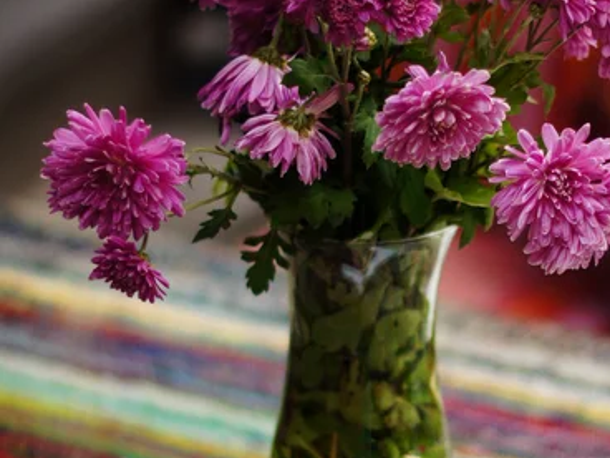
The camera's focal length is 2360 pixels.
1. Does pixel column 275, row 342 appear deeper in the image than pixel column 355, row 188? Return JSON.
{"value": true}
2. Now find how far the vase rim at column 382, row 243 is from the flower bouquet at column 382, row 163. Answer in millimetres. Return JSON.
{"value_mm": 40}
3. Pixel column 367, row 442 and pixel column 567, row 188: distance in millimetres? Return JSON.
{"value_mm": 172}
